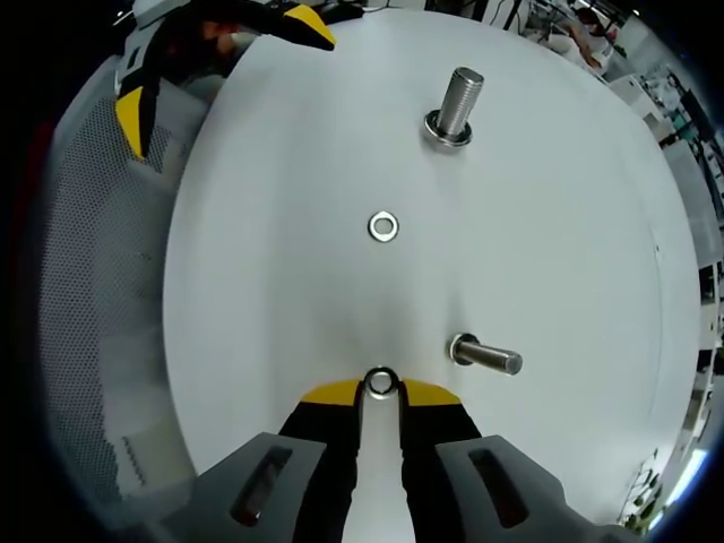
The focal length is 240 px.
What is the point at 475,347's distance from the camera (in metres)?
0.108

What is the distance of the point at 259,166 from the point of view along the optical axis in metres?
0.153

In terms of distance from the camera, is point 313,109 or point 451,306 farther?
point 313,109

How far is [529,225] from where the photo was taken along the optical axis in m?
0.146

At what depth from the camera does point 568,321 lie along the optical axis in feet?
0.442

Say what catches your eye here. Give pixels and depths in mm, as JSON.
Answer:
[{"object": "large bolt", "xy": [453, 108], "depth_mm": 117}, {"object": "small bolt", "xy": [485, 356], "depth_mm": 94}, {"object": "loose washer", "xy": [384, 226], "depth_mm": 145}]

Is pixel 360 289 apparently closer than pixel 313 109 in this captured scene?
Yes

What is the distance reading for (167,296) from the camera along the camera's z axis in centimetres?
13.8

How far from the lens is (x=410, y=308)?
13.7 cm

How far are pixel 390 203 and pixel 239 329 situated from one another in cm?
12.7

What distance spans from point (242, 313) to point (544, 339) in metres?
0.206

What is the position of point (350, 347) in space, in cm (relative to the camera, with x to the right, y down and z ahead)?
(-1.1, 4.1, 13.4)

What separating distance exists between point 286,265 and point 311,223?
30 mm

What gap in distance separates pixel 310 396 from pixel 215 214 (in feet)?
0.476

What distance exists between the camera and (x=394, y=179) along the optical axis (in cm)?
15.0

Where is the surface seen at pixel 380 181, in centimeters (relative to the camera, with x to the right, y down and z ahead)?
(0.7, -6.3, 15.0)

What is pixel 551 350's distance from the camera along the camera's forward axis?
132 millimetres

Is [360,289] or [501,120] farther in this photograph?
[501,120]
